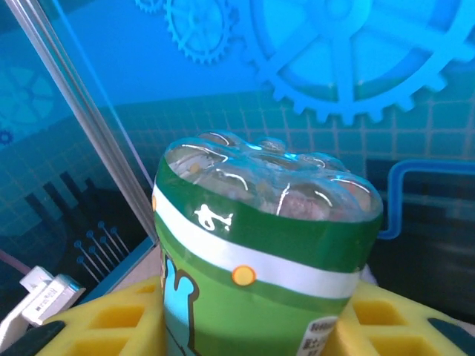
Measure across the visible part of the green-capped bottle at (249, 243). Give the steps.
True size ≈ 4.5 cm
Endpoints: (161, 243), (372, 243)
Size in pixels = 372 − 161 = 211 px
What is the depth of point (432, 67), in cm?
30.6
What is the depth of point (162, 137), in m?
0.634
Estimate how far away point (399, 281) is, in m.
0.500
